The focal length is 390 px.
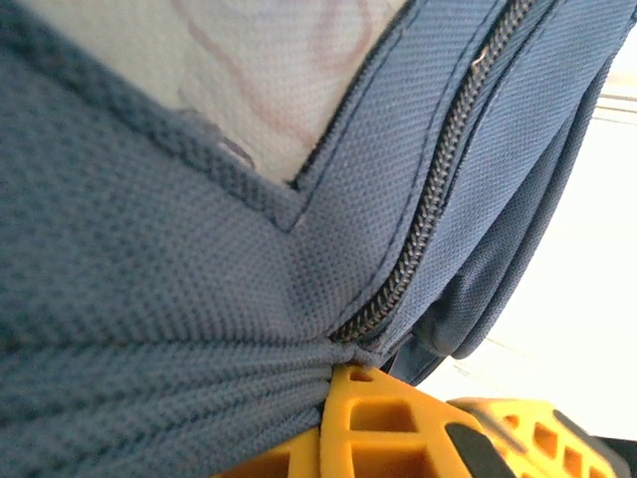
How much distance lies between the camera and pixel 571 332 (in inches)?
25.25

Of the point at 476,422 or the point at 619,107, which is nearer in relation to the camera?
the point at 476,422

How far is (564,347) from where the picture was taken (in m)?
0.641

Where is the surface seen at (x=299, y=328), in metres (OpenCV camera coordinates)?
(-0.003, 0.017, 0.072)

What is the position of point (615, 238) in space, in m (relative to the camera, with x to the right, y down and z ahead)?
(0.503, 0.003, 0.641)

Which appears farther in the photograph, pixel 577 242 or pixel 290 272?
pixel 577 242

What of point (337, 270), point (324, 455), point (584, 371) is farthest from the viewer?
point (584, 371)

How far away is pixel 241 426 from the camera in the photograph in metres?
0.055

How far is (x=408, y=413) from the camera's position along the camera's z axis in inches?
2.67

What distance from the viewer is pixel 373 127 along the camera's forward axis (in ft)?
0.237

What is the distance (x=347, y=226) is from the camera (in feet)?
0.246

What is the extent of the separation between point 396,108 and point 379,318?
0.044 m

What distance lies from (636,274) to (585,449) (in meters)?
0.644

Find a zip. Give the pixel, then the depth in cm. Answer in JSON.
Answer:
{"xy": [438, 189], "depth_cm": 8.7}

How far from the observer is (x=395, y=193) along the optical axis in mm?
80

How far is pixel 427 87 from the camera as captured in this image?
77 mm

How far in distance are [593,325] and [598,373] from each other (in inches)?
2.99

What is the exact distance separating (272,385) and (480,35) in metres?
0.080
